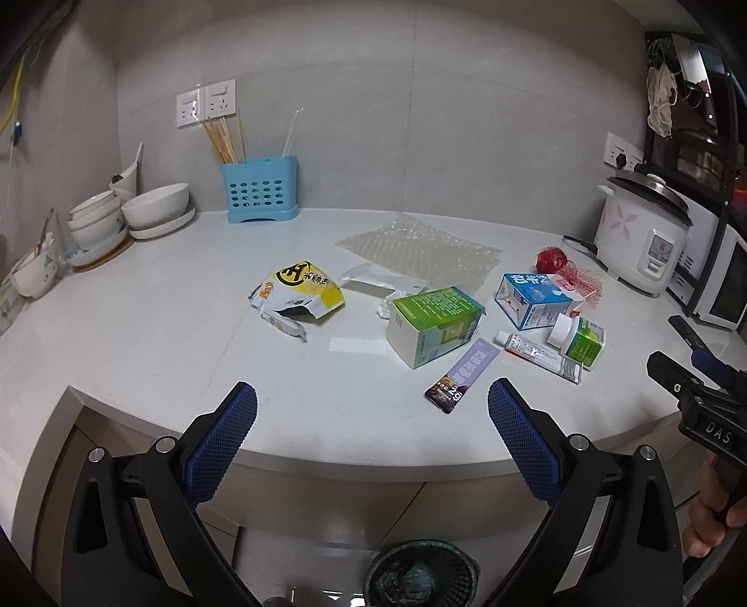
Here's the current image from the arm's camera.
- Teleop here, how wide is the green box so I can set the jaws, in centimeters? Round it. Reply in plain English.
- The real-world width of the green box is close to 6 centimetres.
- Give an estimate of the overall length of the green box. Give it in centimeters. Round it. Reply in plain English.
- Measured end to end, the green box is approximately 9 centimetres.
